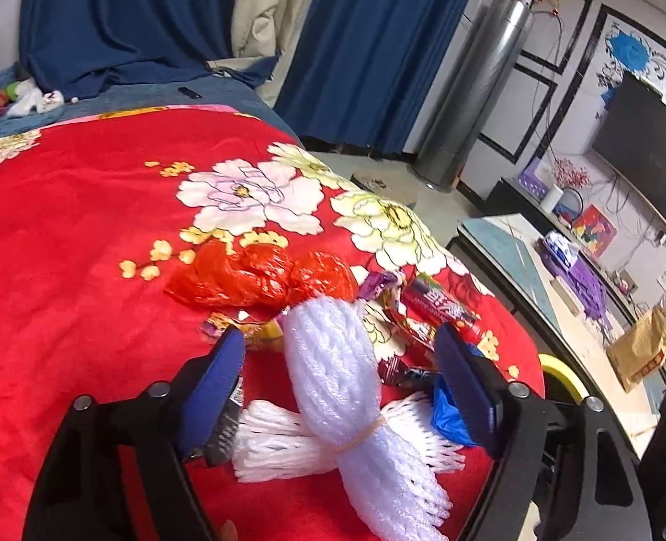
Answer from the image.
Operator: closer to camera: the spot at (328,101) or the spot at (198,148)?
A. the spot at (328,101)
B. the spot at (198,148)
Robot: B
Operator: Is the spot at (477,412) set back farther from the camera than the spot at (94,292)?
A. No
B. Yes
Robot: A
Operator: I need to know if the spot at (334,46) is closer than 0.65 metres to the camera.
A. No
B. Yes
Robot: A
Operator: Estimate the distance that separates the spot at (328,101) and the spot at (94,292).
A. 3.93 metres
B. 1.85 metres
Robot: B
Operator: Find the real distance, not the image one, between the spot at (391,90) and the spot at (477,412).
A. 5.95 metres
B. 3.62 metres
C. 2.20 metres
D. 9.78 metres
Robot: C
Operator: i need the depth for the spot at (487,336)
A. 0.29 metres
B. 0.17 metres
Robot: A
